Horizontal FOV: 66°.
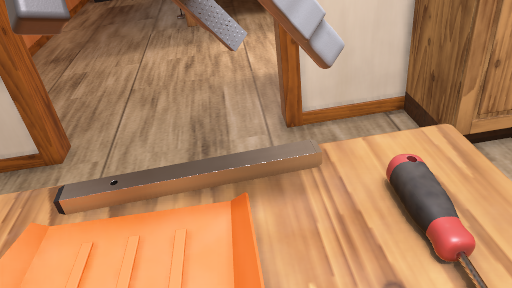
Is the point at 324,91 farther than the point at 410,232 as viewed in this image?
Yes

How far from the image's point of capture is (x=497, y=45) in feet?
4.29

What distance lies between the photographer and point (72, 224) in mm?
360

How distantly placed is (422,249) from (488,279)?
45 mm

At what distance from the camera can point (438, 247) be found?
280mm

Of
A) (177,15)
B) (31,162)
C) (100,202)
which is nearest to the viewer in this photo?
(100,202)

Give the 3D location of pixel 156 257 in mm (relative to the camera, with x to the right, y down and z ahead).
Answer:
(-80, 91, 316)

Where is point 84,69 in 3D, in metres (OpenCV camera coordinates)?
(-1.247, -0.542, 2.870)

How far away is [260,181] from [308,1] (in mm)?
203

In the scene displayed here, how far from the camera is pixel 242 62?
2.64 meters

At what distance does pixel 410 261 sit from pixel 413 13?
5.278ft

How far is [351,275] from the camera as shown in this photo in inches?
11.22

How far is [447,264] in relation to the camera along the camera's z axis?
284mm

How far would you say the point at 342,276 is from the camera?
285 millimetres

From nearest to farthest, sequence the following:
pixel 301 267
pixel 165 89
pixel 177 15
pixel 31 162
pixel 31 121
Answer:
pixel 301 267
pixel 31 121
pixel 31 162
pixel 165 89
pixel 177 15

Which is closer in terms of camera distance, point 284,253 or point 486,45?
point 284,253

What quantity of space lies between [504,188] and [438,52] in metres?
1.31

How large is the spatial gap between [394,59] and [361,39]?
7.61 inches

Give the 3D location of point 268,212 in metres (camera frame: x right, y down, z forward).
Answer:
(0.011, 0.061, 0.349)

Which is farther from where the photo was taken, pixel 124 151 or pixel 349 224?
pixel 124 151

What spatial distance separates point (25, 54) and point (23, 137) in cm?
36.8

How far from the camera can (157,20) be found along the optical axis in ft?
12.39

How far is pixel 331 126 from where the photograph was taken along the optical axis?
6.055 feet
